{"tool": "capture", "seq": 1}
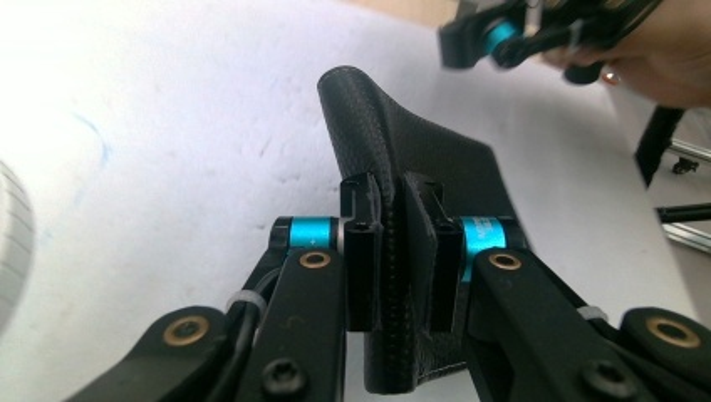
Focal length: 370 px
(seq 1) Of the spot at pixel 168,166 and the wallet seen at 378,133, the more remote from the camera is the spot at pixel 168,166.
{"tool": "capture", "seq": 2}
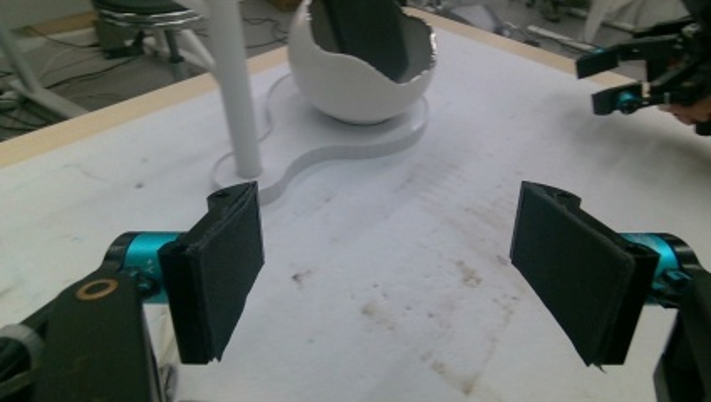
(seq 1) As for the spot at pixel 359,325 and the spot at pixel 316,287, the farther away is the spot at pixel 359,325.
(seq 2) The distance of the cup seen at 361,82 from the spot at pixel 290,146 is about 81 mm.
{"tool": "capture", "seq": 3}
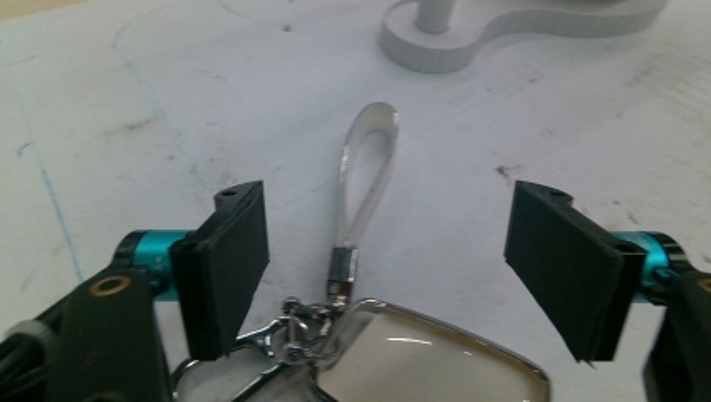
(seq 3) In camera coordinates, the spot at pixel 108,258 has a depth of 136 mm.
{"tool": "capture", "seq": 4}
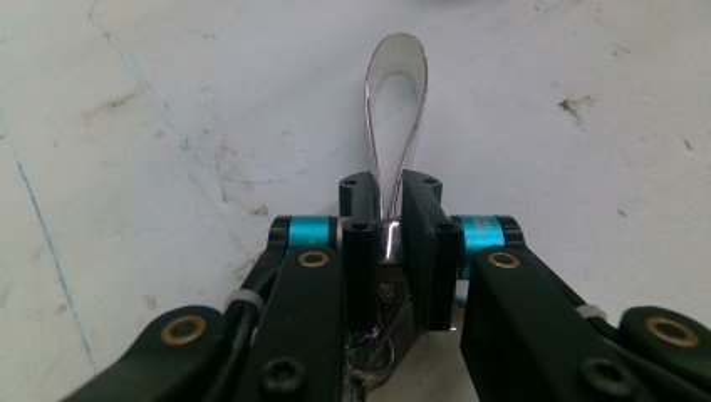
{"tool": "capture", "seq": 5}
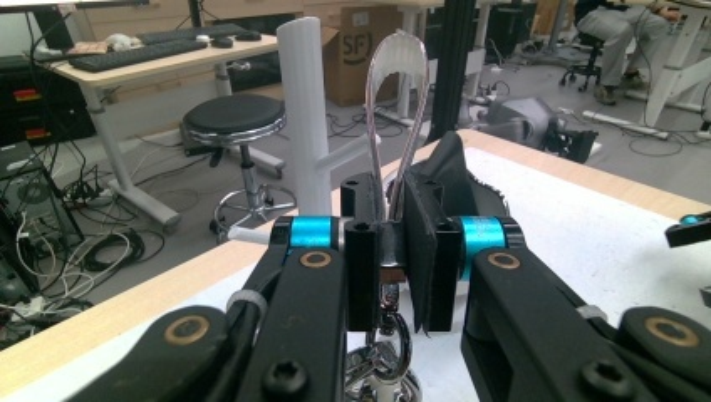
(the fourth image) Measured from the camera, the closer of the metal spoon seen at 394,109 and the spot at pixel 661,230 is the spot at pixel 661,230.
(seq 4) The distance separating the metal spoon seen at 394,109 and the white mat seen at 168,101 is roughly 92 mm.
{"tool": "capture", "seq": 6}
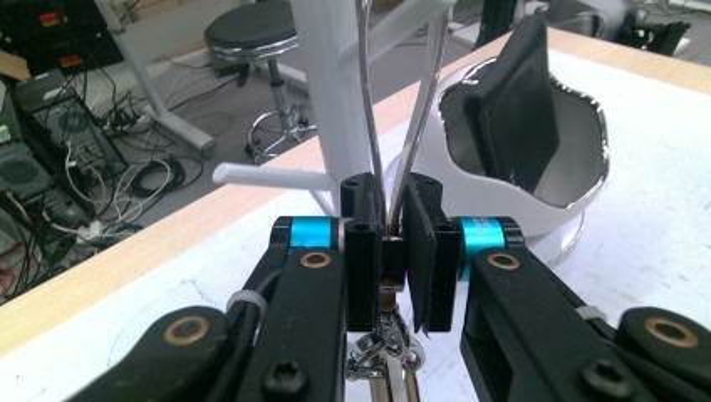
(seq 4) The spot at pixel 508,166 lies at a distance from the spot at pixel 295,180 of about 72 mm.
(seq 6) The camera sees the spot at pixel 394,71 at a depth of 1798 mm.
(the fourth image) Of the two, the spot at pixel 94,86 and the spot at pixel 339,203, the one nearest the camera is the spot at pixel 339,203.
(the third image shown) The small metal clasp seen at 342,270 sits 124 mm from the camera.
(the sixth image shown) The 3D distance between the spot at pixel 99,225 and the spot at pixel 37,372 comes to 1154 mm.
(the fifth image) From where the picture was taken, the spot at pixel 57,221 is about 1288 mm away.
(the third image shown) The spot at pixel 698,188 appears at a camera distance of 171 mm.
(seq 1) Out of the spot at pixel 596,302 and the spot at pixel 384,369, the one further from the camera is the spot at pixel 596,302.
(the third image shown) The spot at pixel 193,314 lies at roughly 71 mm from the camera.
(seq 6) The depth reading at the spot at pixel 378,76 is 1777 mm.
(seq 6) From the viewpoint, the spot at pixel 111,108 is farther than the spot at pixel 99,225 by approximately 442 mm.
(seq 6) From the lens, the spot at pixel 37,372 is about 248 mm away.
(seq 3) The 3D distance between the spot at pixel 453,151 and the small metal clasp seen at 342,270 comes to 87 mm.
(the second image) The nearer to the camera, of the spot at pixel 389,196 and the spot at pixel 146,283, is the spot at pixel 146,283.
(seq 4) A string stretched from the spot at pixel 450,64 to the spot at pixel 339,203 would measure 83 mm.
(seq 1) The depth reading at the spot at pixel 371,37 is 274 mm.
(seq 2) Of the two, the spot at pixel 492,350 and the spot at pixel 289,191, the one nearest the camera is the spot at pixel 492,350.
